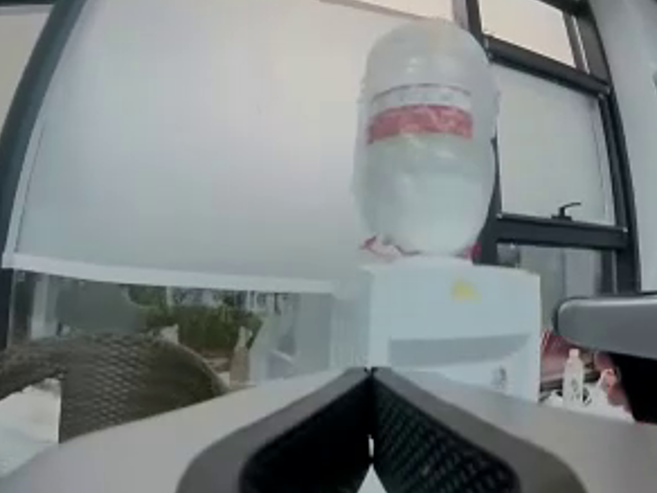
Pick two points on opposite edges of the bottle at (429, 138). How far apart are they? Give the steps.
Physical size ≈ 24.6 cm
Edge pixels: (359, 136), (492, 140)
Size in pixels = √((492 - 359)² + (140 - 136)²) = 133 px
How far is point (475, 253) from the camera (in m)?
1.17
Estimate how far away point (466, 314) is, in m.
0.45
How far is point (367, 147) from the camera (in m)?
0.61
